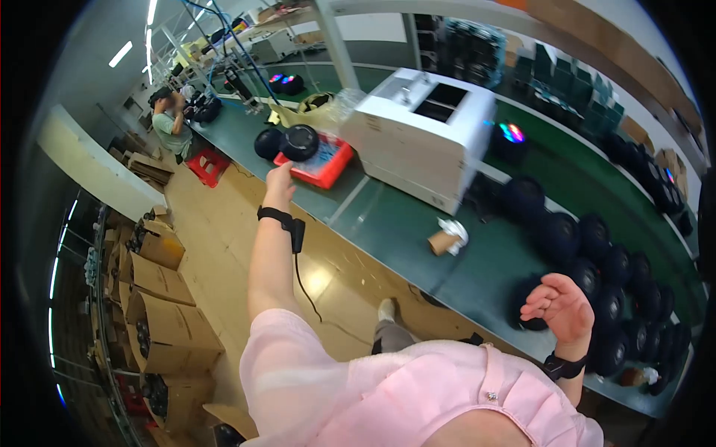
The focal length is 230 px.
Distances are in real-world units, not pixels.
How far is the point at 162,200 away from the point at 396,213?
3.36 meters

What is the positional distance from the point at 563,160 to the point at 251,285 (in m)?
0.91

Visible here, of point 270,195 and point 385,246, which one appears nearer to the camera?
point 270,195

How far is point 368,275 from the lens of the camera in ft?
4.40

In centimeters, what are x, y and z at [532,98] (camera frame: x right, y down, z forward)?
(72.9, -56.7, 69.8)

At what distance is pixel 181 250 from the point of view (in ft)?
6.08

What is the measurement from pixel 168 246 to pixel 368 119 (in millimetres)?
2511

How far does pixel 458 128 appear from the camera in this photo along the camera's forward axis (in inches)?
14.57

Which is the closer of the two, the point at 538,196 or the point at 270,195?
the point at 270,195

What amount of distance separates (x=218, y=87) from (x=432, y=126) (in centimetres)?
271.3

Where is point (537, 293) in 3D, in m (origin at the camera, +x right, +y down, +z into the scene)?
(0.213, 0.086, 0.223)

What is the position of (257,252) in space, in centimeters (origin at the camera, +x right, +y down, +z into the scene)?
(-17.7, 4.3, 33.4)

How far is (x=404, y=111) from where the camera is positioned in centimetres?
41.3

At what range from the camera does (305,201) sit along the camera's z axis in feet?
2.34

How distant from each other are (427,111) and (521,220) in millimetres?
376

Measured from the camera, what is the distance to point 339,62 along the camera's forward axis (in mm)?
566

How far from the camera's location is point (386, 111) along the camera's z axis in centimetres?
41.8

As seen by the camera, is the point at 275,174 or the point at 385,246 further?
the point at 385,246

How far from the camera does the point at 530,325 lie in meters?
0.41

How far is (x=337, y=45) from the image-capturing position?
52.1 cm

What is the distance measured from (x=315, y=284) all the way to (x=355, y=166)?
94.1cm
